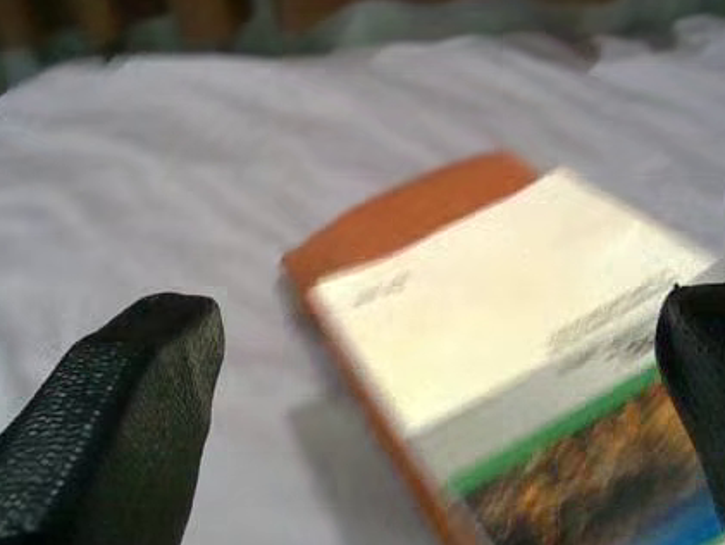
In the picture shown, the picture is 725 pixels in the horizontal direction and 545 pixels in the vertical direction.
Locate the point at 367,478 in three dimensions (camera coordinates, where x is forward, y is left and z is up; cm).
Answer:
(43.8, -0.3, -12.8)

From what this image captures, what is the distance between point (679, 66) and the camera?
2.971 ft

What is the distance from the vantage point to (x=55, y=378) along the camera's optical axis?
0.244ft

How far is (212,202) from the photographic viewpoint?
2.352 feet

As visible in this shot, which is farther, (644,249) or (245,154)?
(245,154)

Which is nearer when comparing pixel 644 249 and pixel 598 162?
pixel 644 249

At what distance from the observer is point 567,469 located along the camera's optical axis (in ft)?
0.989

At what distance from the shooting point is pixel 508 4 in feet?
3.242

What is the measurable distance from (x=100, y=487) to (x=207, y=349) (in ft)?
0.120

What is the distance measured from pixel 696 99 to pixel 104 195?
0.703m

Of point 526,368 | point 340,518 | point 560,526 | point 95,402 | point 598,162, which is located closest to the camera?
point 95,402

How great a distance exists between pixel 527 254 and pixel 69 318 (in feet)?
1.259

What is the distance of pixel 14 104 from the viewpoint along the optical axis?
948 millimetres

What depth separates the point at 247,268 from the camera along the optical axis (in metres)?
0.624

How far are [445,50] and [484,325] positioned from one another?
693 mm

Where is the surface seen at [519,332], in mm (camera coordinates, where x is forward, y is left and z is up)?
(373, -84, -32)

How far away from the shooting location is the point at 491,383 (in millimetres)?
350

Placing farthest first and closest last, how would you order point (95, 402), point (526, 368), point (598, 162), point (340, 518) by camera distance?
point (598, 162), point (340, 518), point (526, 368), point (95, 402)

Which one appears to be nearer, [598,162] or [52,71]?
[598,162]

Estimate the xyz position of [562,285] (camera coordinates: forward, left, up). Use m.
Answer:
(0.393, -0.114, -0.007)

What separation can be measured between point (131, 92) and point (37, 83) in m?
0.151

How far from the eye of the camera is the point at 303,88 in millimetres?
916

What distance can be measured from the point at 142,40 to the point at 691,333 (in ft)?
3.410
